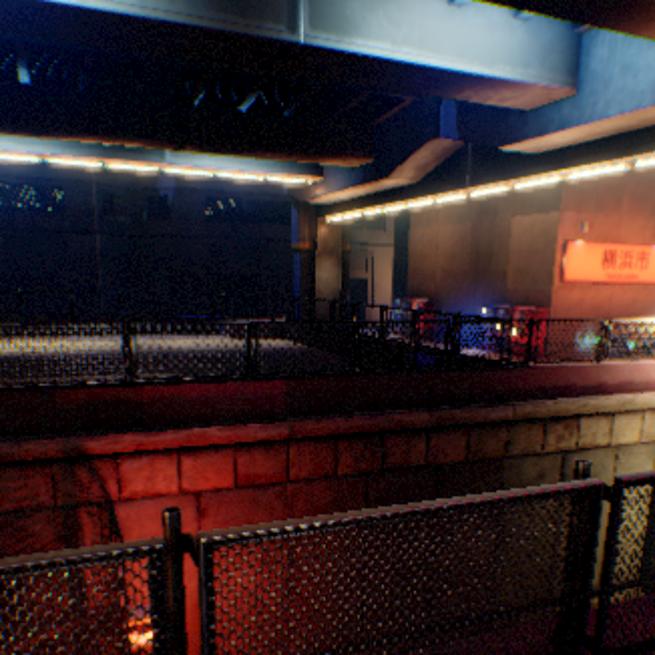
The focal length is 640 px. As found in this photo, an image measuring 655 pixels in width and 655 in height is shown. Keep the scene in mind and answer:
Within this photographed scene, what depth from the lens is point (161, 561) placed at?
251 cm

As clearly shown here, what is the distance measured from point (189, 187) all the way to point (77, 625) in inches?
1430

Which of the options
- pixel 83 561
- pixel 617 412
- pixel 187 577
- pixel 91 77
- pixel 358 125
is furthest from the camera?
pixel 358 125

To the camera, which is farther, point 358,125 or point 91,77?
point 358,125

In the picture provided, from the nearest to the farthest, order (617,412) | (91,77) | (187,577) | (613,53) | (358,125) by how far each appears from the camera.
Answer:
(187,577)
(613,53)
(617,412)
(91,77)
(358,125)

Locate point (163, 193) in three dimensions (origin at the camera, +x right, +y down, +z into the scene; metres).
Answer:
(-10.91, -8.44, 45.72)

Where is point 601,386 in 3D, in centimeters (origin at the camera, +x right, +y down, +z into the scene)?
(770, 175, 1783)

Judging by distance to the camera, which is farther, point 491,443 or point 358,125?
point 358,125

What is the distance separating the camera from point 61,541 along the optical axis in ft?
41.0

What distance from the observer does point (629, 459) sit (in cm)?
1828

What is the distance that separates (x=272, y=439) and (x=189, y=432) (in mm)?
1792

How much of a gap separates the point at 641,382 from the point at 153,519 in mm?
14020

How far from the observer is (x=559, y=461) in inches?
681

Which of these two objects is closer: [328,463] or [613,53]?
[328,463]

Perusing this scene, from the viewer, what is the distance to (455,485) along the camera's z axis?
52.5ft

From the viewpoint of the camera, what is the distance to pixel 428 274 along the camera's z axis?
35.7 meters

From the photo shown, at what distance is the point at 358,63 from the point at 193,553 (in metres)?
14.3

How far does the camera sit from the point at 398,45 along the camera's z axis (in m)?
15.1

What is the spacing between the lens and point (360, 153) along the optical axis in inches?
1066

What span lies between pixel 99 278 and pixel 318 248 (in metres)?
15.8

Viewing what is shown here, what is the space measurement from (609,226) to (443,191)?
794cm

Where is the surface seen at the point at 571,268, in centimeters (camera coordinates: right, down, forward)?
(1000, -220, 2692)

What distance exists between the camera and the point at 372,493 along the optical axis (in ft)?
49.5
